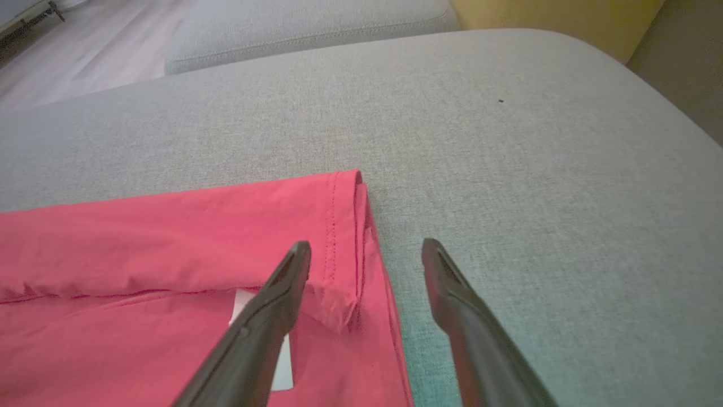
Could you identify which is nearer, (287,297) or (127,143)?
(287,297)

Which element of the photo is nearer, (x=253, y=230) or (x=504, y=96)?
(x=253, y=230)

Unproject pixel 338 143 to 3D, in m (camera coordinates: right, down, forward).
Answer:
(-0.018, -0.064, 0.215)

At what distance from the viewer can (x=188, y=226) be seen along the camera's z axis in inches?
6.71

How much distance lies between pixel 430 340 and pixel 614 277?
4.27 inches

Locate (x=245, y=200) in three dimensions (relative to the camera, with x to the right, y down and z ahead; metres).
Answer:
(-0.073, -0.016, 0.175)

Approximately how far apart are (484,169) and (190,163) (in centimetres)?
22.0

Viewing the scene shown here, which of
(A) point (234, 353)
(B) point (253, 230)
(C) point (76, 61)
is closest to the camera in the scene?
(A) point (234, 353)

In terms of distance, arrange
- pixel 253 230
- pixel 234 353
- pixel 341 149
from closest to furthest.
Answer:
pixel 234 353, pixel 253 230, pixel 341 149

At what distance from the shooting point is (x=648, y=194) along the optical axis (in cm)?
17.6

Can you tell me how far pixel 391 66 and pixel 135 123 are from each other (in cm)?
25.7

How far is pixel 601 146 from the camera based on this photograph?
202 millimetres

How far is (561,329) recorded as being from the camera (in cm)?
13.8

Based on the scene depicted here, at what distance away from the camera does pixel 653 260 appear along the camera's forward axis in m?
0.151

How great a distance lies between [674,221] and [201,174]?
32.0 cm

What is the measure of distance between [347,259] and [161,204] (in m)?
0.132

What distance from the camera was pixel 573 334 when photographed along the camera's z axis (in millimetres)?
136

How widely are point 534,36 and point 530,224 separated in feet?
0.993

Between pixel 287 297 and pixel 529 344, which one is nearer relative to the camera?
pixel 287 297

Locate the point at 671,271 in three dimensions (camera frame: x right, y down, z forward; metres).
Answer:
(0.174, 0.025, 0.147)

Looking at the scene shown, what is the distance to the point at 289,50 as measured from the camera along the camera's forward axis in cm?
46.3

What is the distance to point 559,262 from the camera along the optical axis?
155mm

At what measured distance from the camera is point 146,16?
1.736m
